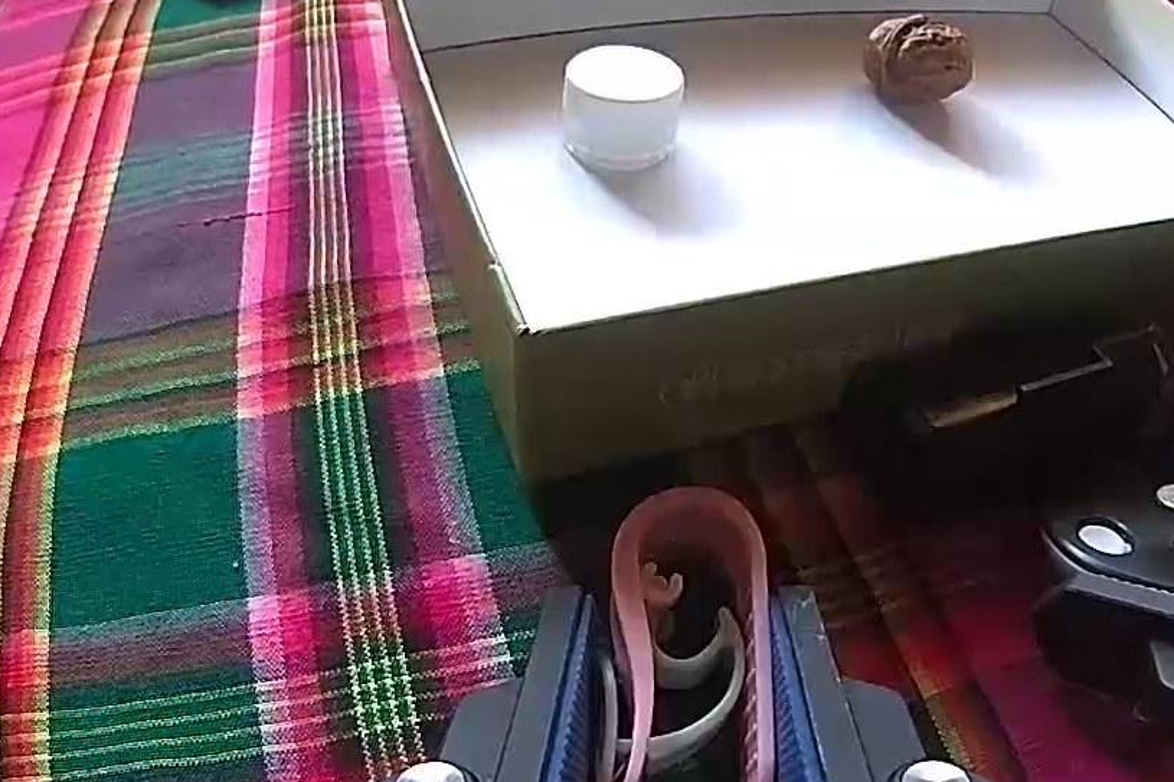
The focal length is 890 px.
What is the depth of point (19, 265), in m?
0.16
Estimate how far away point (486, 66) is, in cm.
22.0
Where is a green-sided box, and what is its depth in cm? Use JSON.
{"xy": [895, 334], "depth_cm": 14.5}
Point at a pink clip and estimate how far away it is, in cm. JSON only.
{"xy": [689, 638], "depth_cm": 12.2}
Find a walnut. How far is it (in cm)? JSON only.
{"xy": [918, 58], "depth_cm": 21.6}
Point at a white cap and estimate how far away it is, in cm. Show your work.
Location: (623, 108)
Edges: (562, 110), (682, 110)
Apparent size = 682 - 562 = 120 px
Physical size ≈ 2.6 cm
Depth = focal length × physical size / apparent size = 890 × 2.6 / 120 = 19.3 cm
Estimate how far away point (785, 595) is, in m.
0.11
